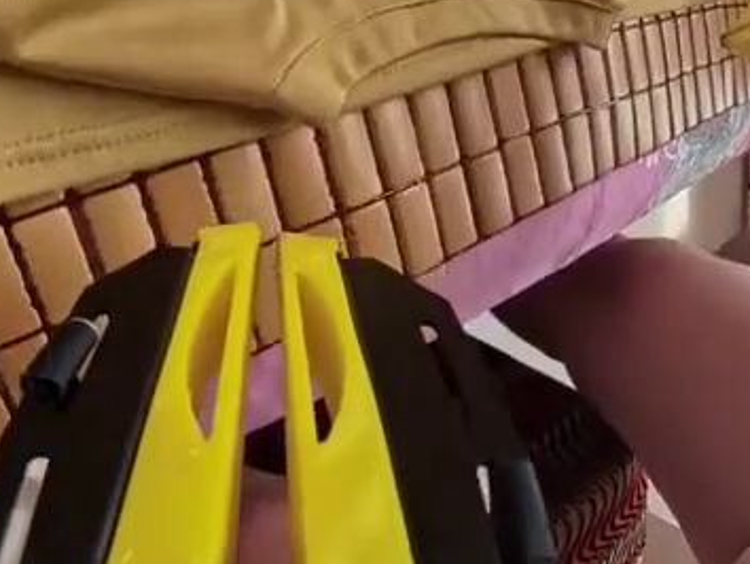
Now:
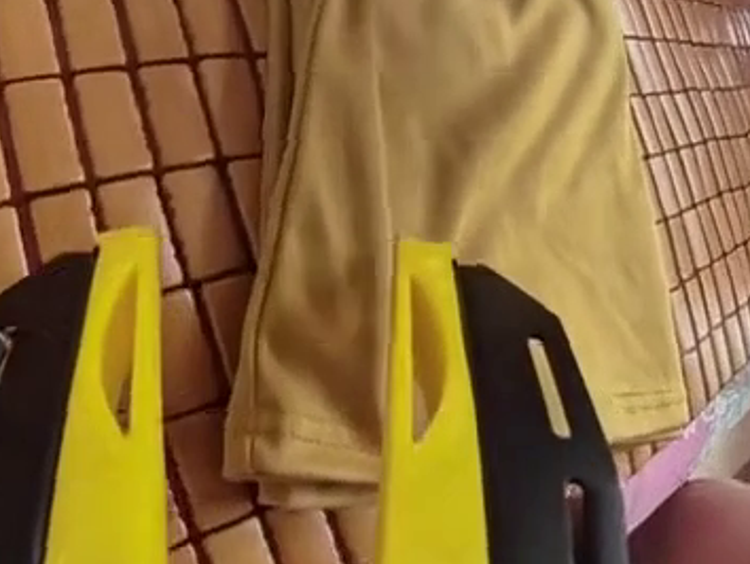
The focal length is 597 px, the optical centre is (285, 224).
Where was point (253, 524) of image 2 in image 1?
[247, 153]
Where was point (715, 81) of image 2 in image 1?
out of view
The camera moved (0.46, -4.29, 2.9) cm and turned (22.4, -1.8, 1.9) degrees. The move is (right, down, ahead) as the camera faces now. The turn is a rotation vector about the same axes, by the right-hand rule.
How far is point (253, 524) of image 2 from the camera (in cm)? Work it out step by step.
Match in image 1: (247, 153)
Lens distortion: too large to triangulate
Depth by eye ≈ 19.7 cm
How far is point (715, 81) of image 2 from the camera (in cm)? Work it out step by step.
Match in image 1: out of view, so can't triangulate
Depth by eye ≈ 43.1 cm
